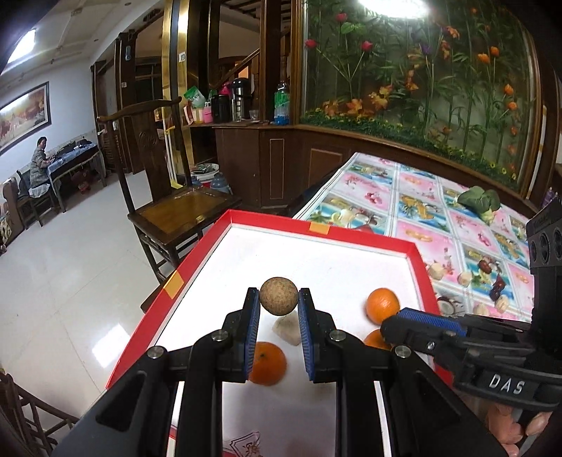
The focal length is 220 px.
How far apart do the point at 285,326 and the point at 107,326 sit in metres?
1.274

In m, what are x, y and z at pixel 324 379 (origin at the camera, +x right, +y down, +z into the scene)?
(0.016, 0.051, 0.065)

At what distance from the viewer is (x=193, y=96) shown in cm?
145.0

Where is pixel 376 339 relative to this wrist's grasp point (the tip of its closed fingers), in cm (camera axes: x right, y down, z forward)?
(7.7, 4.4, 1.4)

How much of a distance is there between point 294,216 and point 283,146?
1.269 metres

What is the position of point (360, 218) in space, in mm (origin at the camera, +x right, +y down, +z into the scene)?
(142, -33, 356)

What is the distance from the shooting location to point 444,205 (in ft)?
1.436

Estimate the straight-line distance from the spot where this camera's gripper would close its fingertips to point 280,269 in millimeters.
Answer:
112

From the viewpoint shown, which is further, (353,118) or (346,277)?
(353,118)

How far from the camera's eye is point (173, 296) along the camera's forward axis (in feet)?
0.622

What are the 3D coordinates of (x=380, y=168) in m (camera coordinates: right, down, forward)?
(0.311, -0.214, 0.590)

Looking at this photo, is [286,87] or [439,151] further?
[286,87]

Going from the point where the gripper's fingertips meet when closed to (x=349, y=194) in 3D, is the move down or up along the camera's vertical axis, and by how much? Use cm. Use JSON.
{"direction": "up", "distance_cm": 12.4}

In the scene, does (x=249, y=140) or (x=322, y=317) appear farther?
(x=249, y=140)

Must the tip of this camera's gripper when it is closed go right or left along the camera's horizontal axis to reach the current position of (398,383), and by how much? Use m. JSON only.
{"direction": "right", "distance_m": 0.039}

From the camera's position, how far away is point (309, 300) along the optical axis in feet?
0.349

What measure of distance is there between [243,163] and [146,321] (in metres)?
1.544

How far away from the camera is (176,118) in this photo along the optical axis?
92.9 cm

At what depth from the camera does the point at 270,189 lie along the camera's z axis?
163.4 centimetres

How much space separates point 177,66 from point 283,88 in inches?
44.13

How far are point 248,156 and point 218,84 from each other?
94.3cm

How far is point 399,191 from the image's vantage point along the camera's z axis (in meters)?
0.472

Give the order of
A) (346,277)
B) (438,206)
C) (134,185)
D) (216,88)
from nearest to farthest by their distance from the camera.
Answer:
(346,277) → (438,206) → (216,88) → (134,185)

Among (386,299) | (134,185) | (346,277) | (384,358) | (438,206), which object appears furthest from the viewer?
(134,185)

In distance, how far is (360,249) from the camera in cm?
27.4

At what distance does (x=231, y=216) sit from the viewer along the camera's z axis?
0.968ft

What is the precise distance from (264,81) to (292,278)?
5.125ft
